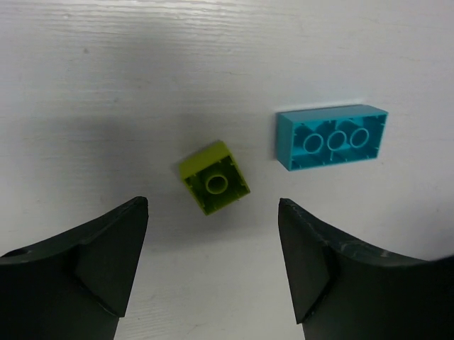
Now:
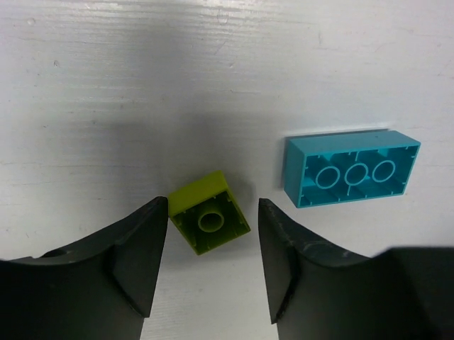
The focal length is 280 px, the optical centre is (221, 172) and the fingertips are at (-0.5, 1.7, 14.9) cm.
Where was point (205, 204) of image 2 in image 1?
[211, 169]
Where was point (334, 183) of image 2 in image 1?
[319, 149]
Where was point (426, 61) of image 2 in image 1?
[389, 46]
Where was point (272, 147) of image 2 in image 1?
[265, 122]
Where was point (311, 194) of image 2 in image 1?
[299, 158]
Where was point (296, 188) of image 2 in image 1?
[287, 154]
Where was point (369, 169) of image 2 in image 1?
[347, 136]
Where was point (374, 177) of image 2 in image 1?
[351, 143]
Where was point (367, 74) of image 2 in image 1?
[342, 56]
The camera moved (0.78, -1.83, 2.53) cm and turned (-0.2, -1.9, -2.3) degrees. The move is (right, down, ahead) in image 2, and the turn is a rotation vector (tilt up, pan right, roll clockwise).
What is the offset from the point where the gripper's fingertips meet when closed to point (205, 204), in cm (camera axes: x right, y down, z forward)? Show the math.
Same point in image 1: (211, 169)
Lens distortion: small
Without the rotation = (211, 169) rotated by (0.2, 1.9, 2.3) degrees = (220, 168)
Disparity in y = 168 - 204 = -36 px
Pixels from centre = 168 - 172 = -4 px
Depth = (focal length * move down - pixels from centre * move ahead) / disparity = (280 * (-1.83) - (-4) * 2.53) / (-36) = (-512.4 - (-10.12)) / (-36) = -502.28 / (-36) = 14.0 cm
Right of the camera = (x - centre x) * depth / focal length = (205 - 221) * 14.0 / 280 = -0.8 cm
Down from the camera = (y - centre y) * depth / focal length = (204 - 172) * 14.0 / 280 = 1.6 cm
Offset = (right, down, depth) - fingertips = (-0.8, 1.6, 14.0) - (-0.5, 1.7, 14.9) = (-0.3, -0.1, -0.9) cm
Would closing now pinch that exact spot? yes
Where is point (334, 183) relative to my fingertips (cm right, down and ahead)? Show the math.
Same point in image 1: (319, 149)
Lens distortion: small
Without the rotation = (319, 149) rotated by (0.2, 1.9, 2.3) degrees = (330, 152)
Disparity in y = 152 - 183 = -31 px
Pixels from centre = 152 - 172 = -20 px
Depth = (focal length * move down - pixels from centre * move ahead) / disparity = (280 * (-1.83) - (-20) * 2.53) / (-31) = (-512.4 - (-50.6)) / (-31) = -461.8 / (-31) = 14.9 cm
Right of the camera = (x - centre x) * depth / focal length = (334 - 221) * 14.9 / 280 = 6.0 cm
Down from the camera = (y - centre y) * depth / focal length = (183 - 172) * 14.9 / 280 = 0.6 cm
Offset = (right, down, depth) - fingertips = (6.0, 0.6, 14.9) - (-0.5, 1.7, 14.9) = (6.5, -1.1, 0.0) cm
Would closing now pinch that exact spot? no
